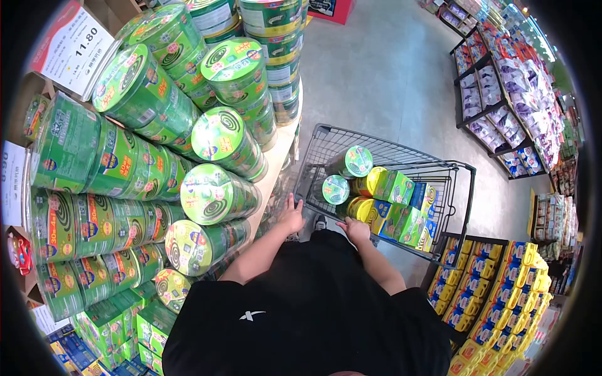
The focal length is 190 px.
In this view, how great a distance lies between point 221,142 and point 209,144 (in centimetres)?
3.0

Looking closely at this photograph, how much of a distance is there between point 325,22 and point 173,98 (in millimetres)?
2048

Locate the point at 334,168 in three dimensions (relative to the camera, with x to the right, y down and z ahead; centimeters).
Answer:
(18.7, -9.6, 92.3)

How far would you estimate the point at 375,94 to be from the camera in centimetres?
152.0

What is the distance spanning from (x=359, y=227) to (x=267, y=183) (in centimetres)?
40.2

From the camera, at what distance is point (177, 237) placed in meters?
0.378

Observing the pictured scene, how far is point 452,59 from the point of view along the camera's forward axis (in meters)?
1.490

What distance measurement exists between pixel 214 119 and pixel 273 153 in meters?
0.418

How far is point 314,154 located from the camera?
104.5 cm

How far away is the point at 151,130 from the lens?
0.286 meters

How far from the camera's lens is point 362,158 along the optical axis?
2.550 feet

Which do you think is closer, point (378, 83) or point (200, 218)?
point (200, 218)

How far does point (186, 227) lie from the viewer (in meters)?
0.382

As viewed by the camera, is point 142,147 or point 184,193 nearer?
point 142,147

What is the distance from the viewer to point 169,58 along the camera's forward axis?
24.8 cm

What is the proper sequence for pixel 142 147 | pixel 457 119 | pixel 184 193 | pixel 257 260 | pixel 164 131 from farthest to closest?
pixel 457 119 > pixel 257 260 > pixel 184 193 > pixel 164 131 > pixel 142 147

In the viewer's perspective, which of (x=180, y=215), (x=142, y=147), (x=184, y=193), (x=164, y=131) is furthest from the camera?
(x=180, y=215)

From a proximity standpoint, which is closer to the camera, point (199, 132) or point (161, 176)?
point (161, 176)

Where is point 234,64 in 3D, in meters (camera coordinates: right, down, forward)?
(-0.122, -0.247, 0.312)

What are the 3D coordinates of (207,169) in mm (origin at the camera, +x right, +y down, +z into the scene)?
(-198, -42, 396)

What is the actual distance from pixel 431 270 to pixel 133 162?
1.998 m

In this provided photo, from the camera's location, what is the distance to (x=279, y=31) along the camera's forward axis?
0.308 m

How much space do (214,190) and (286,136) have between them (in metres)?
0.497
